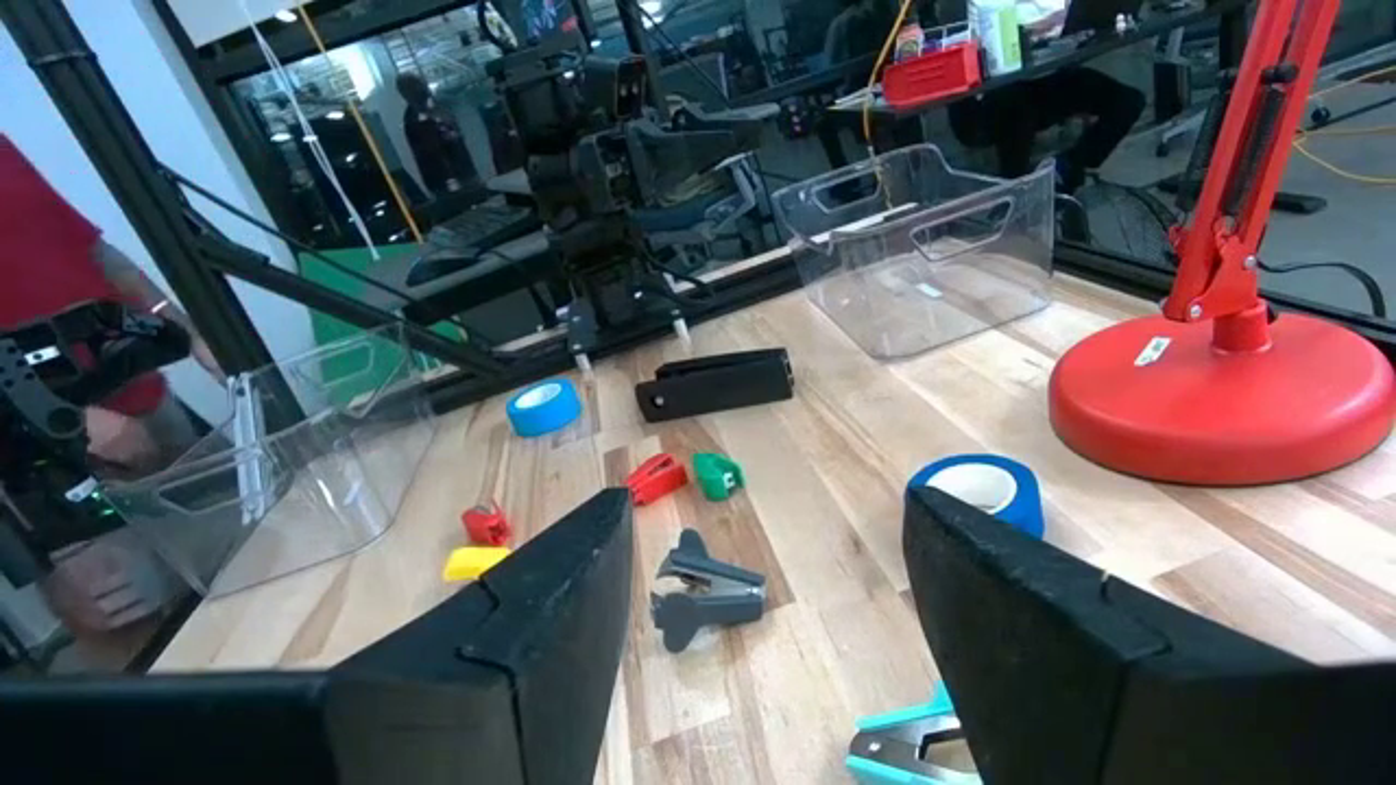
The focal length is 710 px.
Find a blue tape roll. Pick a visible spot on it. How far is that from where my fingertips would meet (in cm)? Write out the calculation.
Where the fingertips would meet: pixel (778, 512), depth ≈ 10.9 cm
Blue tape roll: pixel (987, 480), depth ≈ 34.3 cm
Ahead = object depth - fingertip depth = 34.3 - 10.9 = 23.4 cm
Right of the fingertips ≈ 12.5 cm
Down from the fingertips ≈ 2.5 cm
Total distance = √(ahead² + right² + down²) = √(23.4² + 12.5² + 2.5²) = 26.6 cm
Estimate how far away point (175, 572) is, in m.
0.527
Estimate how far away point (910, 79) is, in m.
2.339
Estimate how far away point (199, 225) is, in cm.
63.4
